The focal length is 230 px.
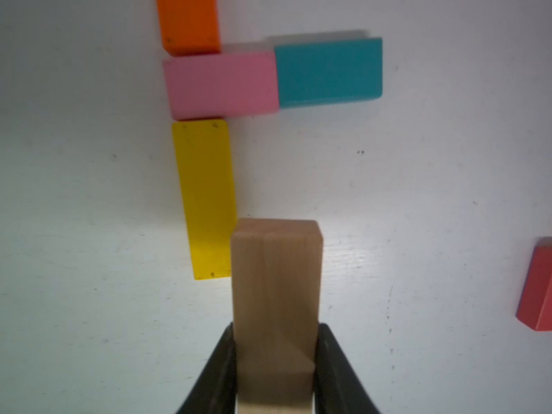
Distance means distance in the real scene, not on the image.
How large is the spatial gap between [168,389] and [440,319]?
219 millimetres

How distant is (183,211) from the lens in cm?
15.2

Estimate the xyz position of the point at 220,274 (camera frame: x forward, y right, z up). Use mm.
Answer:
(148, -35, -40)

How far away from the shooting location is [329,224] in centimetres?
15.8

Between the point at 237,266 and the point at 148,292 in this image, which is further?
the point at 148,292

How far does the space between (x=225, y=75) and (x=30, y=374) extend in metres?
0.24

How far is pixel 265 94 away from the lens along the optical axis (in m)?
0.13

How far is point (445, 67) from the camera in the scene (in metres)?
0.14

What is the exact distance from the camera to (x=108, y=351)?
17.1cm

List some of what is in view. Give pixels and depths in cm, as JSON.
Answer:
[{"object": "tan block", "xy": [275, 287], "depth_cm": 7.4}, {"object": "orange block", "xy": [189, 26], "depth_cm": 11.8}, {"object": "pink block", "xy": [220, 83], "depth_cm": 12.4}, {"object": "teal block", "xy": [329, 71], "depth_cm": 12.4}, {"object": "yellow block", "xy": [205, 199], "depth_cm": 13.7}]

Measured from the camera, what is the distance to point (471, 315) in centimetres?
18.4

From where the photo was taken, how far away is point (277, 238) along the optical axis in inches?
2.78

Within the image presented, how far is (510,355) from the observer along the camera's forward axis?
19.6 cm

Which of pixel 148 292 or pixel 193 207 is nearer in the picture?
pixel 193 207

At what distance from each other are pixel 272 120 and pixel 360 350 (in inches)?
6.98

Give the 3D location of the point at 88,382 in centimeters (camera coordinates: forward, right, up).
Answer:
(17.6, -14.0, -12.3)

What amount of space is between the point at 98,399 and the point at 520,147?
0.35 m

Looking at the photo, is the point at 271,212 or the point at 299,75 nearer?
the point at 299,75
